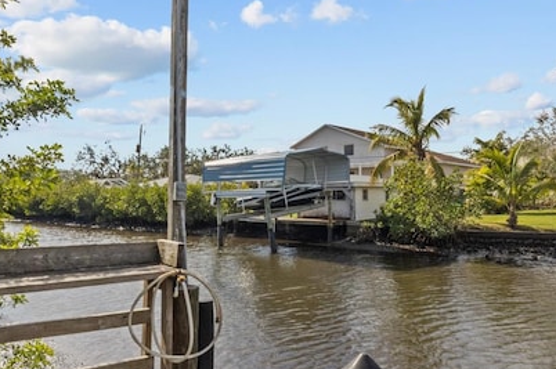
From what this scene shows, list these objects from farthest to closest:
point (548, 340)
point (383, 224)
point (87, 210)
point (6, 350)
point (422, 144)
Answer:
point (87, 210), point (422, 144), point (383, 224), point (548, 340), point (6, 350)

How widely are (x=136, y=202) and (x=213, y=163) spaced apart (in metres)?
10.3

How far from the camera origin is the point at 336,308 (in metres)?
10.1

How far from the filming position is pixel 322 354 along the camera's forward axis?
23.7 ft

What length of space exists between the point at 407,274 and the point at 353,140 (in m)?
18.7

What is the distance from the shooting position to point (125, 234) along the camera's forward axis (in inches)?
1080

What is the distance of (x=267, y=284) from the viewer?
42.3 feet

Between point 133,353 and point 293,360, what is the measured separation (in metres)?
2.38

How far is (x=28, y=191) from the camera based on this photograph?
425cm

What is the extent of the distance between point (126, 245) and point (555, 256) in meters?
16.7

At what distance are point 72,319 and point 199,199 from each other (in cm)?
2456

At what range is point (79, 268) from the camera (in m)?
2.92

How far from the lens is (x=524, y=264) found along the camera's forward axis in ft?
49.2

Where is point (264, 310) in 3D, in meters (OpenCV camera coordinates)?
(-0.29, 2.66, 10.10)

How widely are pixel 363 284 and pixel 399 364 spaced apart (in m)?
5.76

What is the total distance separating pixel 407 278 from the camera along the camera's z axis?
518 inches

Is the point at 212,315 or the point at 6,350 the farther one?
the point at 6,350

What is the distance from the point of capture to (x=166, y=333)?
3.02m

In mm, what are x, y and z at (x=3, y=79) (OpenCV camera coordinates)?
(-2508, -958, 4299)

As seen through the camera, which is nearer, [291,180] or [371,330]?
[371,330]

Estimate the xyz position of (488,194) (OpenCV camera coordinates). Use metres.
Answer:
(9.57, 0.46, 22.48)

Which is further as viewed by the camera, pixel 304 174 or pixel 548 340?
pixel 304 174

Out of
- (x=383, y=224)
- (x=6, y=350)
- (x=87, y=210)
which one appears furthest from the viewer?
(x=87, y=210)
